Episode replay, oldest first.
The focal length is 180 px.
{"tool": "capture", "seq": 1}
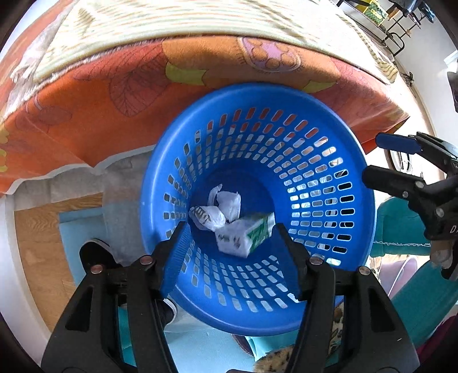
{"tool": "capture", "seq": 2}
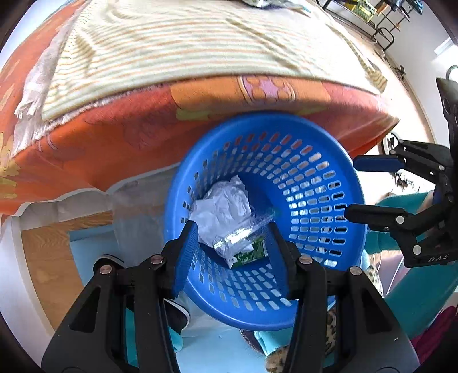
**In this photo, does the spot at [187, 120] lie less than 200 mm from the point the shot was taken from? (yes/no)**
Yes

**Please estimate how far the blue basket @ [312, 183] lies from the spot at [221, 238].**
193 mm

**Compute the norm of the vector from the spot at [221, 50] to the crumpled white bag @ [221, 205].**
262 mm

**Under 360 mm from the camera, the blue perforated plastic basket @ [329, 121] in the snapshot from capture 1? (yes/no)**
Yes

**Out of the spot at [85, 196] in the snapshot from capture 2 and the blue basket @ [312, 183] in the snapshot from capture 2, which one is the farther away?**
The spot at [85, 196] in the snapshot from capture 2

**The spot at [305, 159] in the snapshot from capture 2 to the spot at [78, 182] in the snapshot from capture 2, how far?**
335 mm

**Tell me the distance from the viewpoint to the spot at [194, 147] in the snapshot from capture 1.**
190 mm

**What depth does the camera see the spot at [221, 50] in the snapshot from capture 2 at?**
129 mm

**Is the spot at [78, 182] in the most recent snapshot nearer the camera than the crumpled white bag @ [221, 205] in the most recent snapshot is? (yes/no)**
Yes

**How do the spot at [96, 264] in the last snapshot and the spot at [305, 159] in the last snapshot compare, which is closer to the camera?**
The spot at [305, 159] in the last snapshot

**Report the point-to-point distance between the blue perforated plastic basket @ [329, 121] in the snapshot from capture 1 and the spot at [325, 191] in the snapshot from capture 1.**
113 mm

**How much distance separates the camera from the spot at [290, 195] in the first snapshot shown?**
331 mm

